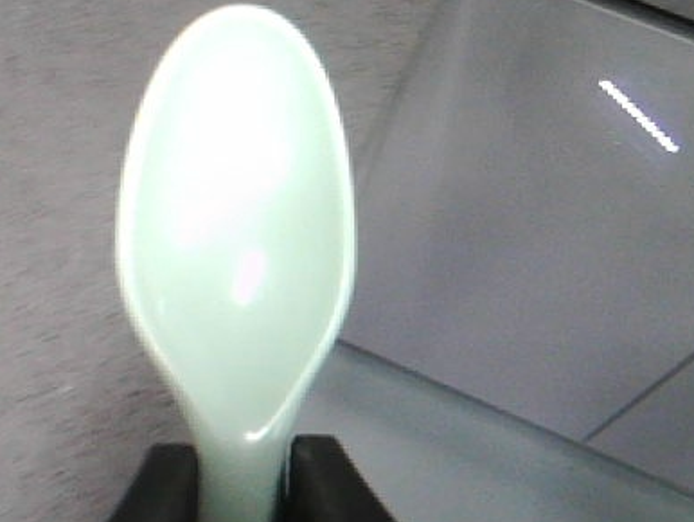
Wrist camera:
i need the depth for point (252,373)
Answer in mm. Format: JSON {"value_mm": 119}
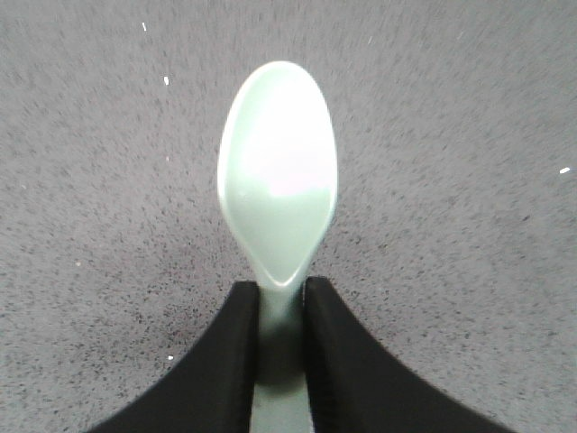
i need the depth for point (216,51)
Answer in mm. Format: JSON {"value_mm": 423}
